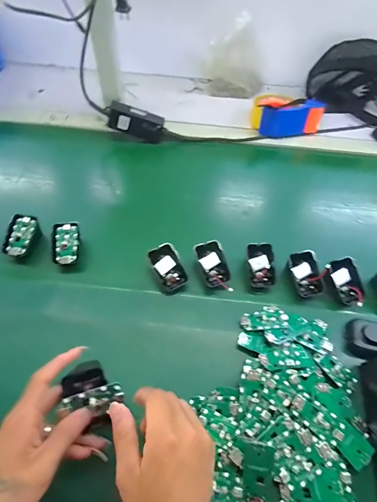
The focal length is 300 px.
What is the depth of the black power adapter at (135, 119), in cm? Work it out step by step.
Opposite edges: (108, 113), (163, 132)
Real span ~ 12.5 cm
Span in the image = sqrt((163 - 108)**2 + (132 - 113)**2) = 58 px
Distance = focal length * real span / span in the image = 300 * 12.5 / 58 = 64.7 cm
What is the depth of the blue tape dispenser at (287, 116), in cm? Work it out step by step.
Opposite edges: (250, 114), (320, 122)
Real span ~ 16.4 cm
Span in the image = sqrt((320 - 250)**2 + (122 - 114)**2) = 70 px
Distance = focal length * real span / span in the image = 300 * 16.4 / 70 = 70.3 cm
